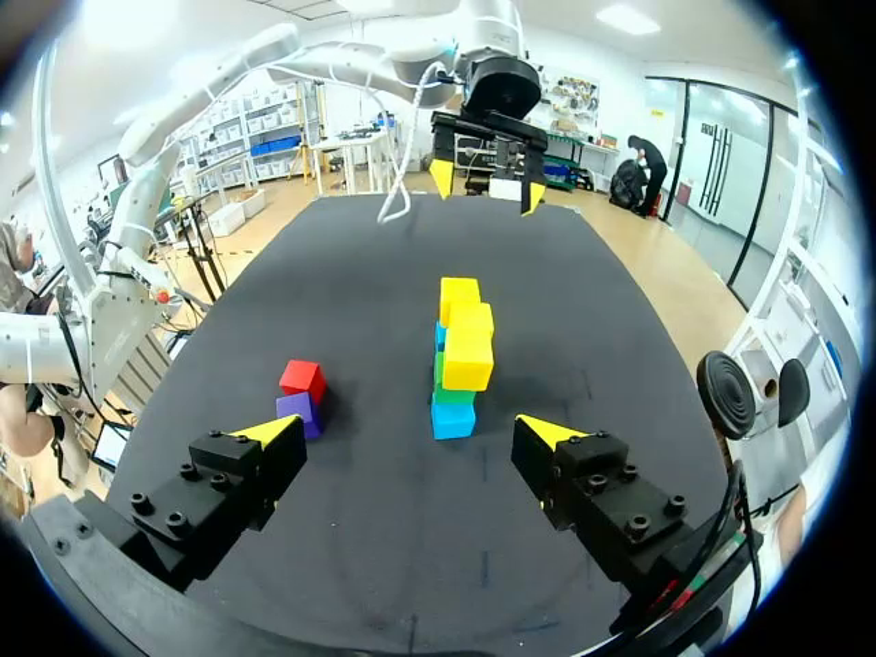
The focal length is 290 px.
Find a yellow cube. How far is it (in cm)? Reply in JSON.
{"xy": [467, 349], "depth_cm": 18.1}
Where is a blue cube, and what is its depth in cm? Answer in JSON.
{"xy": [452, 418], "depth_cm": 20.9}
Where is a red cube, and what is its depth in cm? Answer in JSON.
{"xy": [303, 377], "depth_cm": 23.6}
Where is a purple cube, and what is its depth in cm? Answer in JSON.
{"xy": [296, 404], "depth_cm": 21.4}
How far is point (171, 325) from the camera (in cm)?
141.7
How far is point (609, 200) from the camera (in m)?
3.234
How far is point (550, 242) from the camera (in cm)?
48.4
